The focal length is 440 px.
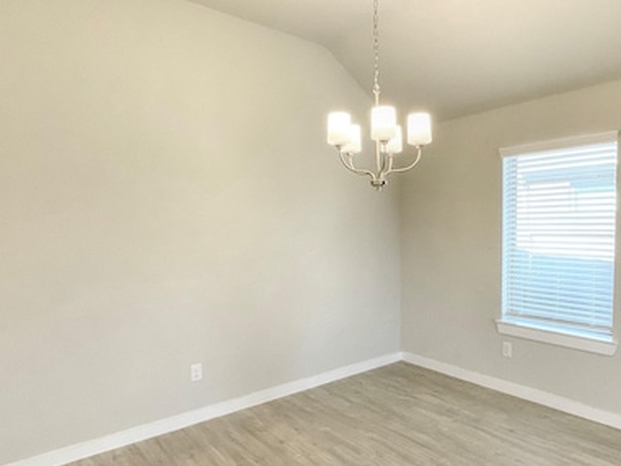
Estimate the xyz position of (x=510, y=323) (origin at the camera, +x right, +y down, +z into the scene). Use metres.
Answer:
(1.74, 0.78, 3.55)

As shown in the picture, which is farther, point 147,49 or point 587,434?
point 147,49

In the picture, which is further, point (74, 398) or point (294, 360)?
point (294, 360)

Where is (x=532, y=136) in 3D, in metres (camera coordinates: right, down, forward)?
(1.82, -0.79, 3.39)

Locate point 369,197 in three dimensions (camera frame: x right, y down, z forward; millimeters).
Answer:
(619, -345, 4382)

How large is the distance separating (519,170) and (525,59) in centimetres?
93

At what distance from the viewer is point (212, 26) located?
3553 mm

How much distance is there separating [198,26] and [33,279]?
2.08m

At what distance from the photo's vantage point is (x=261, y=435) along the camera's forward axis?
3172 mm

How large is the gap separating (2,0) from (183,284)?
6.48ft

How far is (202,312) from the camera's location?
3483 mm

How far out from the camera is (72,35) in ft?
10.0

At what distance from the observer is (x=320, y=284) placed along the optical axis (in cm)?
408

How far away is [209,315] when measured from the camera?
351 cm

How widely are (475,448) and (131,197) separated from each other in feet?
9.44

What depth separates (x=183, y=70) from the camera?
3435 millimetres

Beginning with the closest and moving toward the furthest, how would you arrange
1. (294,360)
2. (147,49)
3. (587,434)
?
1. (587,434)
2. (147,49)
3. (294,360)

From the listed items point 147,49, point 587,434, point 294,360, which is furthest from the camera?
point 294,360

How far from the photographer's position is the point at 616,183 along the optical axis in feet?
9.32

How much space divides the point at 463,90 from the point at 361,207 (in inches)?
56.5

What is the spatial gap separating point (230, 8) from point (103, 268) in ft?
6.93

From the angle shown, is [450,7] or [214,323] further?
[214,323]

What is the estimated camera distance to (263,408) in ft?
12.0
